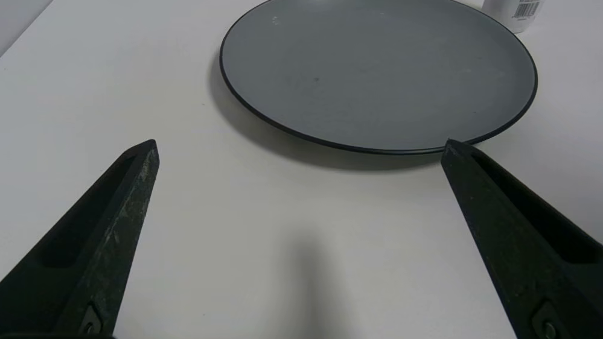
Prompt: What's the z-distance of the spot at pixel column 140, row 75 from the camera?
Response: ~14.2 inches

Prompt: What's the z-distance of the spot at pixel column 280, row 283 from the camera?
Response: ~9.0 inches

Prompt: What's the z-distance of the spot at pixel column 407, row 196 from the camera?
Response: ~10.7 inches

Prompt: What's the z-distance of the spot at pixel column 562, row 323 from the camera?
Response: ~3.5 inches

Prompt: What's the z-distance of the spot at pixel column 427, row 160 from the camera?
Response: ~11.5 inches

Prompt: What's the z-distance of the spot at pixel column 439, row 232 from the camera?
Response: ~10.0 inches

